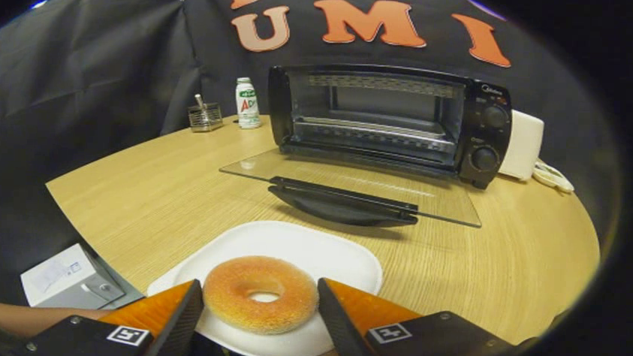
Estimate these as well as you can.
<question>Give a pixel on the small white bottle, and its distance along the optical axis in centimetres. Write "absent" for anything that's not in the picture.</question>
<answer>(248, 103), 70.7 cm</answer>
